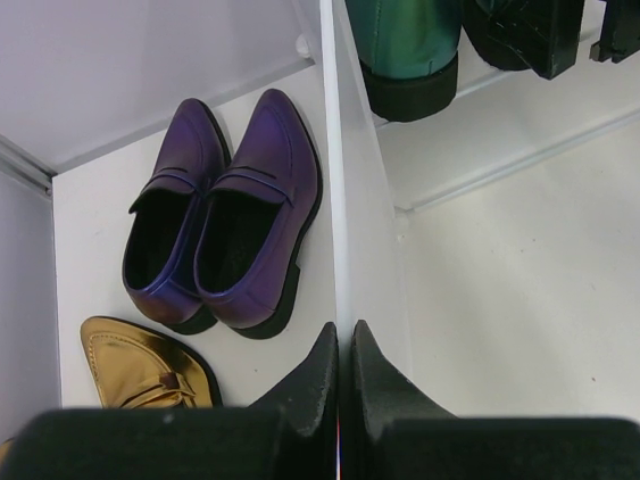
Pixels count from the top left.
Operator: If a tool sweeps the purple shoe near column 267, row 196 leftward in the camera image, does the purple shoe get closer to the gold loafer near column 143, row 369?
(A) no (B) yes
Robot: (B) yes
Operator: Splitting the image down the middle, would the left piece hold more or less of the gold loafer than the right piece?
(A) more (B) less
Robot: (A) more
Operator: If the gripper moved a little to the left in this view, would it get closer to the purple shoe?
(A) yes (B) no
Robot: (A) yes
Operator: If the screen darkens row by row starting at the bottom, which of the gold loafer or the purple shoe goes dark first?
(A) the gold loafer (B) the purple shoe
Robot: (A) the gold loafer
